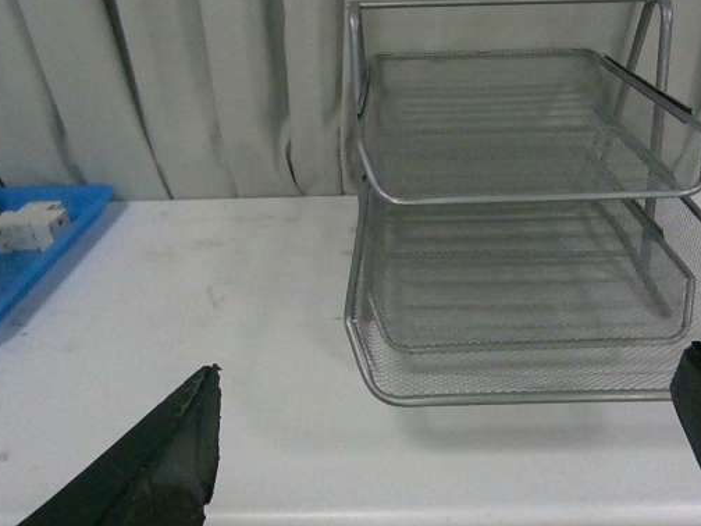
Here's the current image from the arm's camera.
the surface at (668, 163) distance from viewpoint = 433 millimetres
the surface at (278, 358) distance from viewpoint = 501 millimetres
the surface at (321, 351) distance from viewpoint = 503 millimetres
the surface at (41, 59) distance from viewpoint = 652 millimetres
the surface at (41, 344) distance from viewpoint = 536 millimetres
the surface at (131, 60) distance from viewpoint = 648 millimetres
